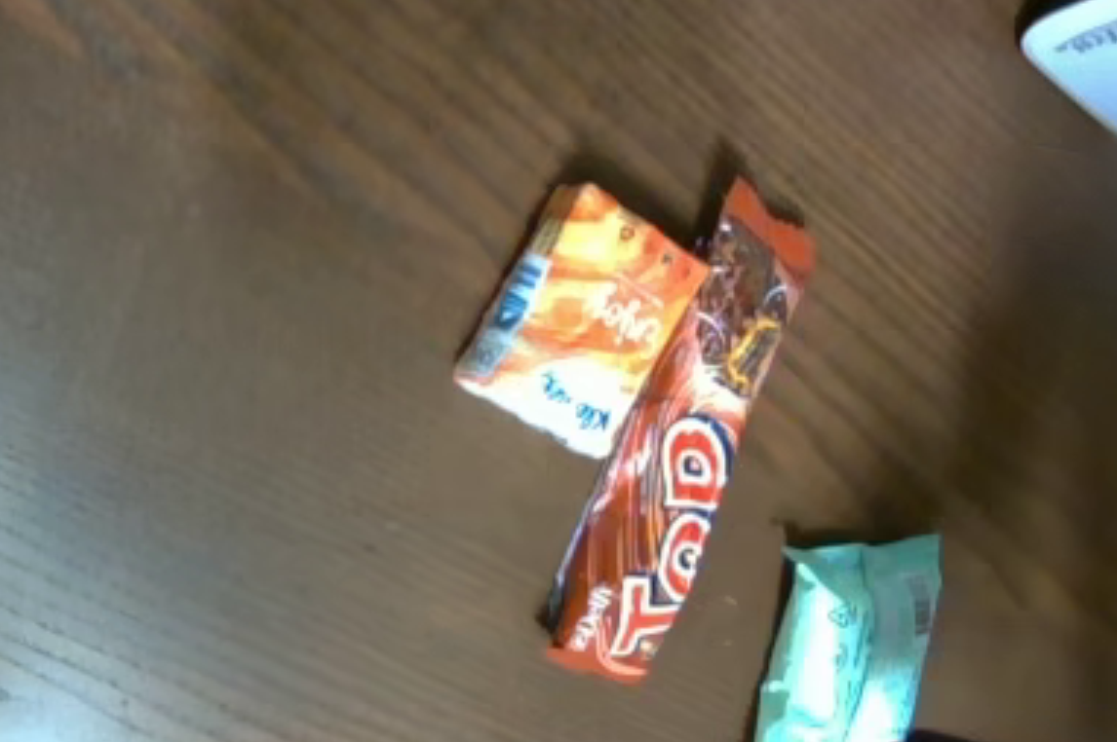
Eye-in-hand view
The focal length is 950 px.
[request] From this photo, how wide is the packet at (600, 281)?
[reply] 2.1 inches
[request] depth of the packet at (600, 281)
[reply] 11.6 inches
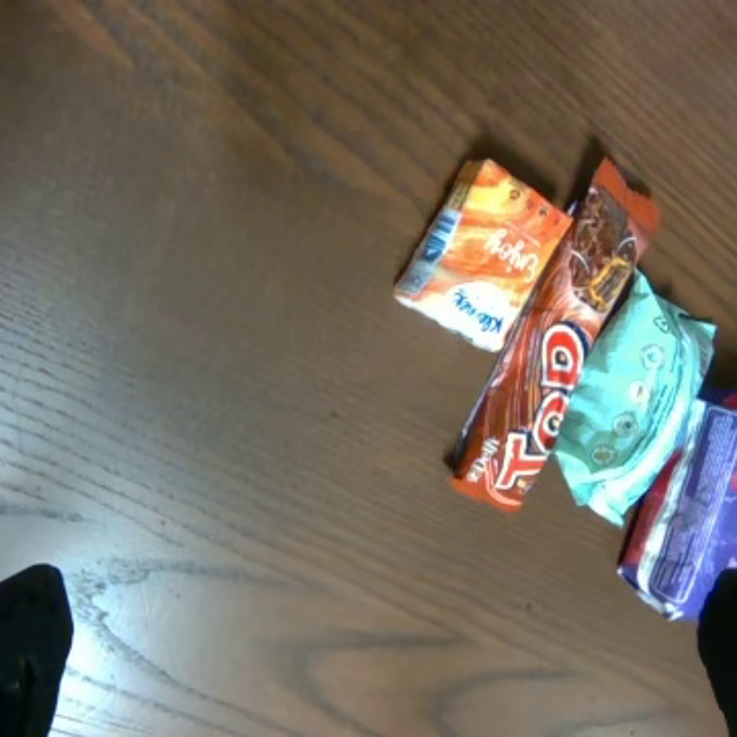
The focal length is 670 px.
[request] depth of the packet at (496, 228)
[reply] 11.6 inches
